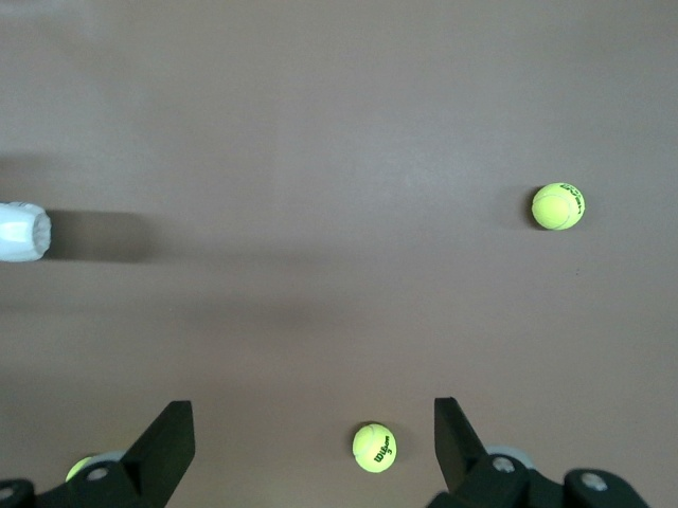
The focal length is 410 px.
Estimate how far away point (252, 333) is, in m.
0.646
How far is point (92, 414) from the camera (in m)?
0.675
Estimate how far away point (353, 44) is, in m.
0.580
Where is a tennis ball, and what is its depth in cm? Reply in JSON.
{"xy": [558, 206], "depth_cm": 55.2}
